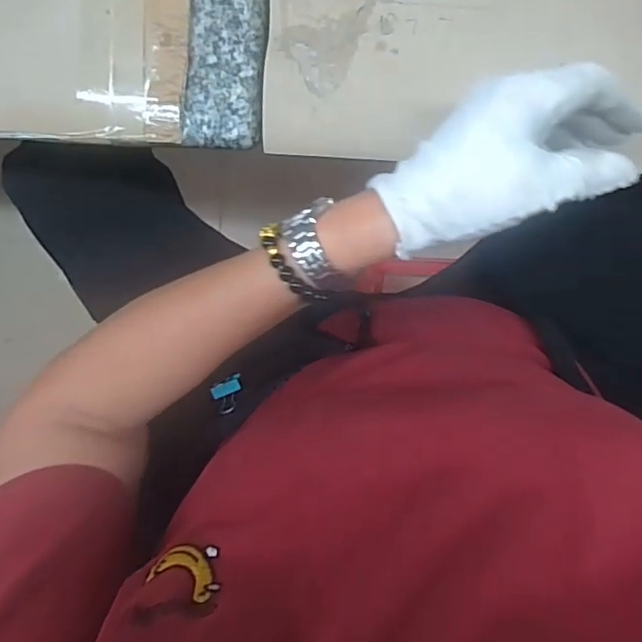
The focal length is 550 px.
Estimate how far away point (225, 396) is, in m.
0.366
